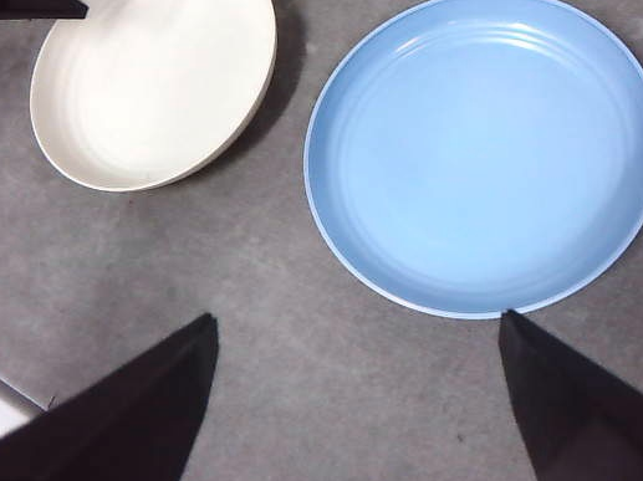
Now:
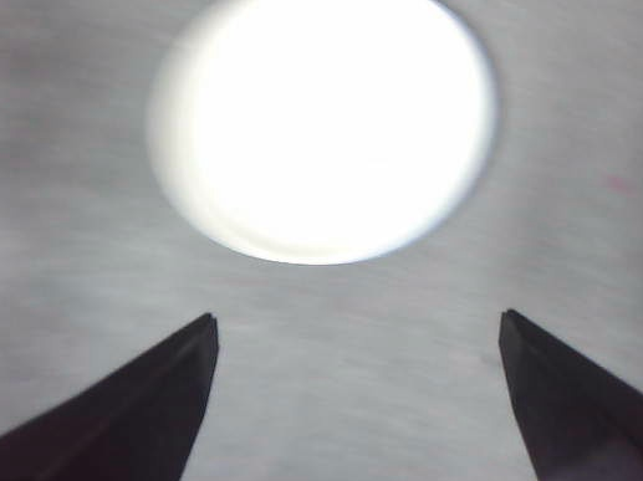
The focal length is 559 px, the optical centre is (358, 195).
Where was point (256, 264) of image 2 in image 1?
[362, 298]
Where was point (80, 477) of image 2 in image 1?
on the gripper
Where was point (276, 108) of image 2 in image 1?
[410, 131]
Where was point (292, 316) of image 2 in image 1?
[392, 365]
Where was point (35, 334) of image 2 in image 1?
[133, 325]
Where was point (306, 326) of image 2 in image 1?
[405, 380]
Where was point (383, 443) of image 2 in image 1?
out of view
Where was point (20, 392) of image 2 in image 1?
hidden
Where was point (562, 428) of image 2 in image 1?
on the gripper
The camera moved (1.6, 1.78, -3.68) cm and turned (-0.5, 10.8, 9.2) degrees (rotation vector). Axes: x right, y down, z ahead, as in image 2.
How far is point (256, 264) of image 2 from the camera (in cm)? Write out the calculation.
Match in image 1: (362, 298)
Lens distortion: small
Corrected for the turn = (362, 298) rotated by (0.5, -10.8, -9.2) degrees = (272, 301)
Parallax in y = 301 - 264 = 37 px
Pixels from centre = 301 - 195 = 106 px
Depth = (focal length * move down - pixels from centre * move ahead) / parallax = (559 * 1.78 - 106 * (-3.68)) / 37 = (995.02 - (-390.08)) / 37 = 1385.1 / 37 = 37.4 cm
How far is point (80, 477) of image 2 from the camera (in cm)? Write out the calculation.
Match in image 1: it moves with the camera, so can't triangulate
Estimated depth ~ 7.3 cm
